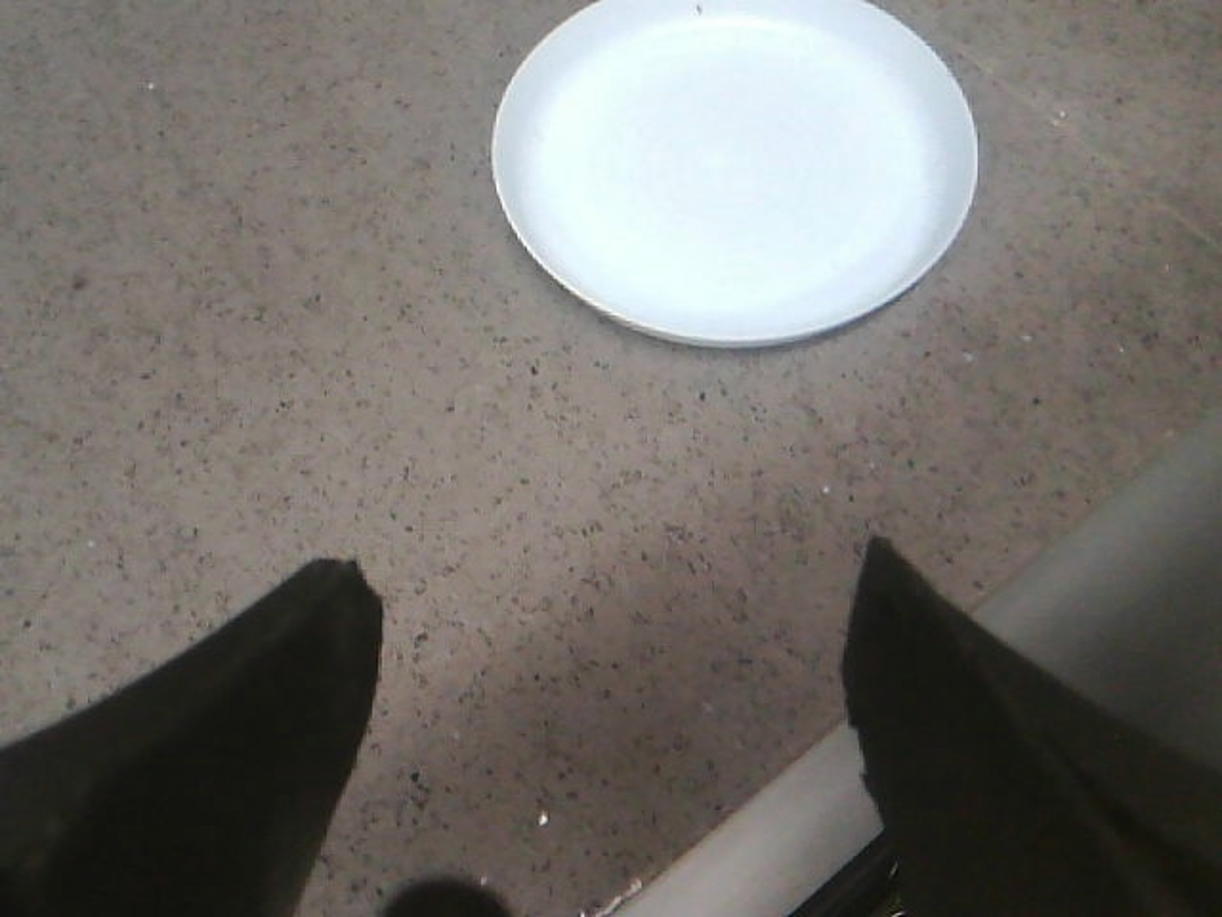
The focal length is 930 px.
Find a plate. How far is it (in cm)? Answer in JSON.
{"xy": [736, 172], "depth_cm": 37.3}
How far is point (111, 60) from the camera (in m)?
0.421
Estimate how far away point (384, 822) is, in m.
0.274
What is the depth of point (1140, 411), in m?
0.325
